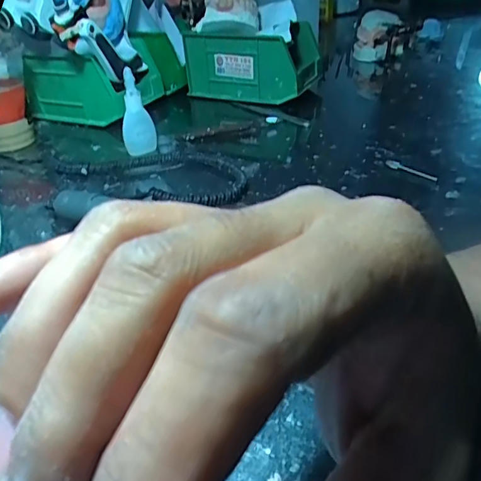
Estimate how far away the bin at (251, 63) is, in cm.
69.0
